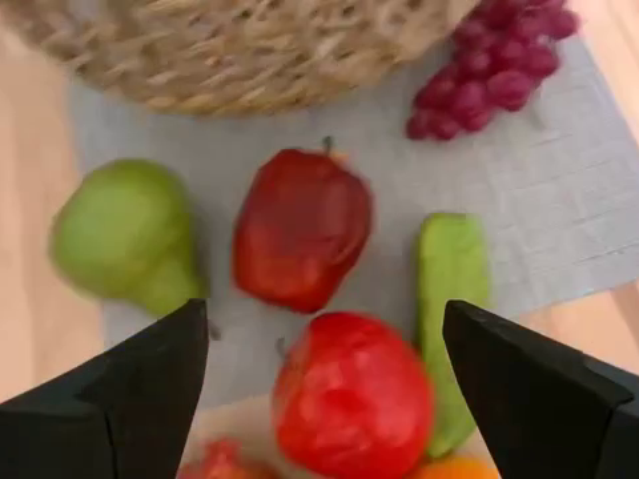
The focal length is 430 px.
The red apple @ [353, 393] lies at roughly 170mm from the camera.
The green pear @ [127, 237] has a width of 71mm.
The true width of the dark red fruit @ [302, 226] is 63mm.
